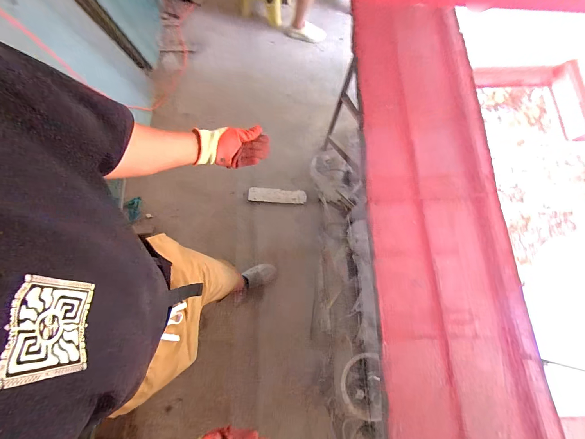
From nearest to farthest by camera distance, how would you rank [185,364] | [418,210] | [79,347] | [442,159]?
[79,347] < [185,364] < [442,159] < [418,210]

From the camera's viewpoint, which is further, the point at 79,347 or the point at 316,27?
the point at 316,27

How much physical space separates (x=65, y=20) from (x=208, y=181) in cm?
104.2

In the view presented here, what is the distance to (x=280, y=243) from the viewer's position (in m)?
1.662

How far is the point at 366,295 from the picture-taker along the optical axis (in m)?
1.234

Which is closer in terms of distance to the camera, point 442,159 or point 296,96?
point 296,96

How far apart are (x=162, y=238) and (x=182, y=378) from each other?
3.468 ft

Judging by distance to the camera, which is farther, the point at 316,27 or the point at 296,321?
the point at 316,27

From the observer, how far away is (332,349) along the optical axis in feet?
4.727

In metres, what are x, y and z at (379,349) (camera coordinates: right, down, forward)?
(0.379, 0.567, 1.133)

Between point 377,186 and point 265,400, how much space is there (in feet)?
6.464

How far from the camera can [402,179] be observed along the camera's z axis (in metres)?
2.407

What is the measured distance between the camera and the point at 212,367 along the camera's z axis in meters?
1.387

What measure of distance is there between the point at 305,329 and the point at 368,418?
1.871 feet

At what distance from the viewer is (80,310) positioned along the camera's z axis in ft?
0.914

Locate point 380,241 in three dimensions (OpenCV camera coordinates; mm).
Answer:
(924, 236, 2715)

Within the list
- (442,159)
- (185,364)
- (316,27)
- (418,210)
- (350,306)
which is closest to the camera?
(185,364)

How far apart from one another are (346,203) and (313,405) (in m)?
1.040

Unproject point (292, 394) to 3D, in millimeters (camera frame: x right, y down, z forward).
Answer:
(1, 931, 1376)

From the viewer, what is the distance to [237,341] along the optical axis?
4.648 ft

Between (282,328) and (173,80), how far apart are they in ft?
5.922

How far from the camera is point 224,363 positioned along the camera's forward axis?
1.395 meters

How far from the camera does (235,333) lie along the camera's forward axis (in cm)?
142.0
